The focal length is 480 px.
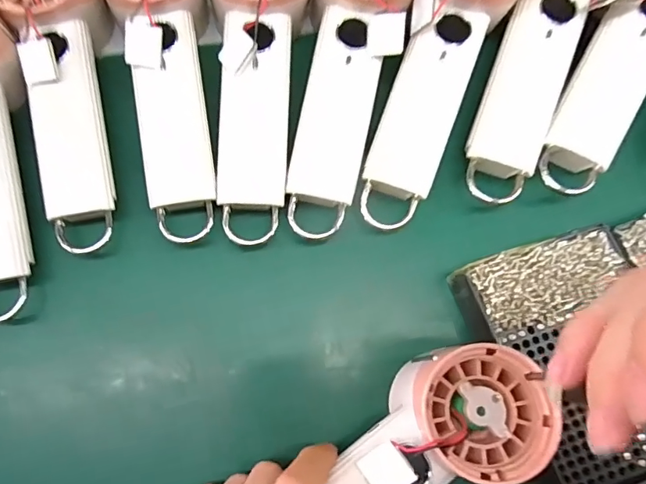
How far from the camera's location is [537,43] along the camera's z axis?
317 mm

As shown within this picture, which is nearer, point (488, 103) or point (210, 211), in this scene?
point (210, 211)

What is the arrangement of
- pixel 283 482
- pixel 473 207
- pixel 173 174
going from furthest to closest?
pixel 473 207 > pixel 173 174 > pixel 283 482

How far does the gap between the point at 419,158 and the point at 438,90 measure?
0.138 feet

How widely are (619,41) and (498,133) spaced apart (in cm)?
8.8

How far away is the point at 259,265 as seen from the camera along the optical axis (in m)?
0.300

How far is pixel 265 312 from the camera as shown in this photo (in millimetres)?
305

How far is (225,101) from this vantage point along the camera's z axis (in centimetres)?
29.2

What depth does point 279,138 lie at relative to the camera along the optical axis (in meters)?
0.295

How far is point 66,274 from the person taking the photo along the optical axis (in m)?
0.274

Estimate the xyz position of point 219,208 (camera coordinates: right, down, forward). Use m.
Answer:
(-0.063, -0.020, 0.282)

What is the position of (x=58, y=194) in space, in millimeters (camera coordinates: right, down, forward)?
(-156, -28, 266)

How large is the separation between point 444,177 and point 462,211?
2.3 cm

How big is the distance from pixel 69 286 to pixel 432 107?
245mm

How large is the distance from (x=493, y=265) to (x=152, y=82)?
222mm

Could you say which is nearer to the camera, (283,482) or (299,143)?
(283,482)

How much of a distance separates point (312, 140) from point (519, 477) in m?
0.205

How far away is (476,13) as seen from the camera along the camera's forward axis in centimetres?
30.7

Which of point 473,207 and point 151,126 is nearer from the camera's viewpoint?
point 151,126

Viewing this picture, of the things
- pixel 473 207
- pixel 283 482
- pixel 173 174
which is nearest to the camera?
pixel 283 482

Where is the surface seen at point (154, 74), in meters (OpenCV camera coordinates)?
(-0.100, -0.098, 0.278)

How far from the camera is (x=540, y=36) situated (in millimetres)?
316

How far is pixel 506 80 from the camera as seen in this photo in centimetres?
31.8
